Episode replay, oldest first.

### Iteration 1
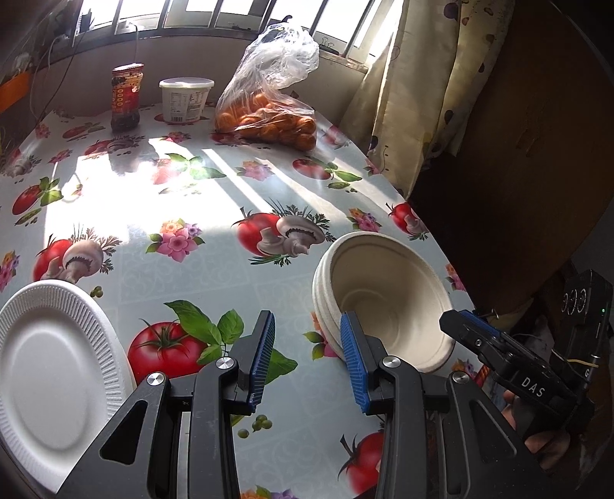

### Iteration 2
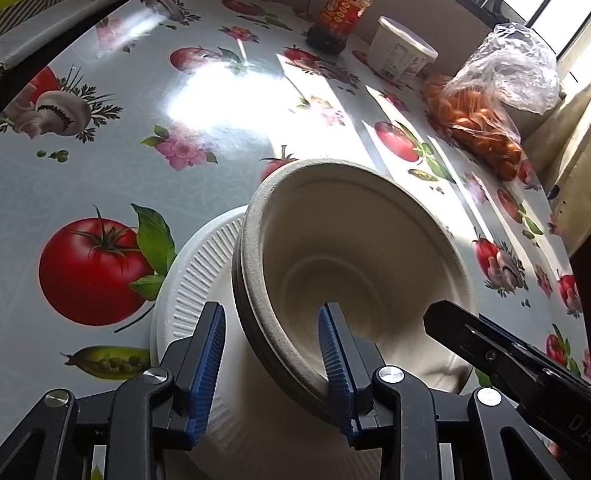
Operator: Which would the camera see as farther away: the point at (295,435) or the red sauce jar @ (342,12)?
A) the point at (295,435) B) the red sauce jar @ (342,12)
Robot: B
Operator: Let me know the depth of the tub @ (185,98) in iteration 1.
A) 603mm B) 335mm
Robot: B
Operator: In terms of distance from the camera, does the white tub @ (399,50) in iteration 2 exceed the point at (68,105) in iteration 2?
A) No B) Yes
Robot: B
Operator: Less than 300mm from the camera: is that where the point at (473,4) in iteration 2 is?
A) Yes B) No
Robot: B
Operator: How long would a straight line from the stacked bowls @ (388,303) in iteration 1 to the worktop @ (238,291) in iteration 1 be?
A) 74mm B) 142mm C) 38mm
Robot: B
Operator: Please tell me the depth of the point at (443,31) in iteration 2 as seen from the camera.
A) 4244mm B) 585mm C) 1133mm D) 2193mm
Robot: B
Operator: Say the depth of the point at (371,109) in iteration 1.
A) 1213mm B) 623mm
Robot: B
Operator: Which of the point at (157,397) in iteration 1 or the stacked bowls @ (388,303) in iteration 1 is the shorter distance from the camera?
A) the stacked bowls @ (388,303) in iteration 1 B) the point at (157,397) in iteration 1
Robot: B
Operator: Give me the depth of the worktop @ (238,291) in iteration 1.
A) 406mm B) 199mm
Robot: B
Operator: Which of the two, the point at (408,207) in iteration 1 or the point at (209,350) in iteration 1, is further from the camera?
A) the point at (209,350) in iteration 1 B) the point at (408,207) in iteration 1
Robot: B
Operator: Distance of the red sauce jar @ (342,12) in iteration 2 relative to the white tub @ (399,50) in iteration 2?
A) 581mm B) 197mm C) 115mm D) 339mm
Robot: C
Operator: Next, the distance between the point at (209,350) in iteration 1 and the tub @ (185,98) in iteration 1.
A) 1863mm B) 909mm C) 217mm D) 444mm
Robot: D
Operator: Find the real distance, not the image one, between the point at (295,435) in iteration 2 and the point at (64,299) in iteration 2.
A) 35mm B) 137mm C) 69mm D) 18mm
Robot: B
